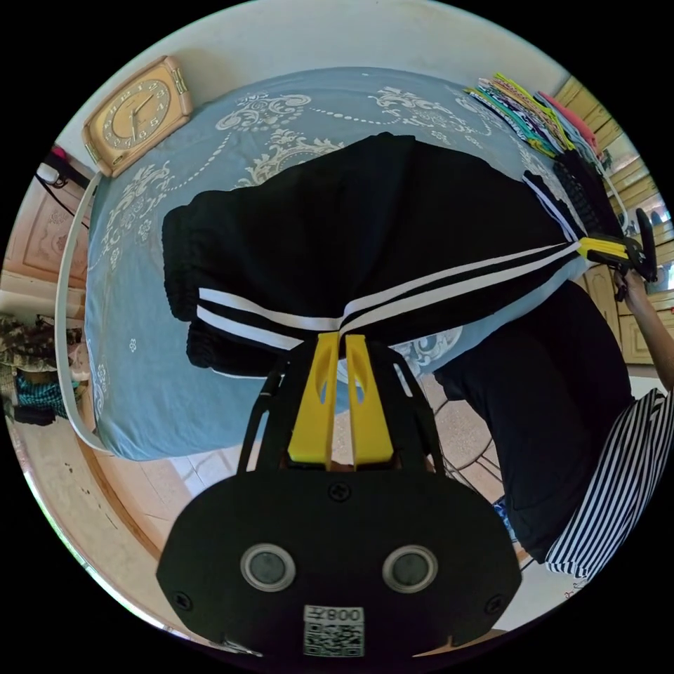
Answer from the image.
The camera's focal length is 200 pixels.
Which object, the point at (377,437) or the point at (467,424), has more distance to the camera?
The point at (467,424).
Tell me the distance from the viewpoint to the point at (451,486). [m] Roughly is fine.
Estimated at 0.05 m.
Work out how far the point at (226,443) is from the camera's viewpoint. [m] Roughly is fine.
That's 0.24 m.
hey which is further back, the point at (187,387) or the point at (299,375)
The point at (187,387) is more distant.
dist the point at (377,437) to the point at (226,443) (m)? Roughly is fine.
Best guess: 0.27 m.
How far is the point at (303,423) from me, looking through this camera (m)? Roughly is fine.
That's 0.07 m.
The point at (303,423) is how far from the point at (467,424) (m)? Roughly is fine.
They're about 1.12 m apart.
